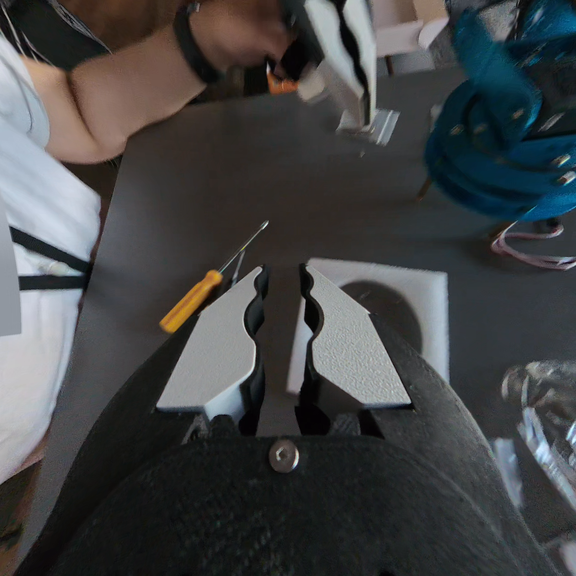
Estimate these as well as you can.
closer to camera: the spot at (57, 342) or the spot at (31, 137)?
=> The spot at (57, 342)
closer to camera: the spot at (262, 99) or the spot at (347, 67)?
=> The spot at (347, 67)
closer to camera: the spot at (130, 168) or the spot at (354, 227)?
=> The spot at (354, 227)
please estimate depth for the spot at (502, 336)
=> 19.4cm
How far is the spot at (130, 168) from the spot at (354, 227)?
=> 29.5cm
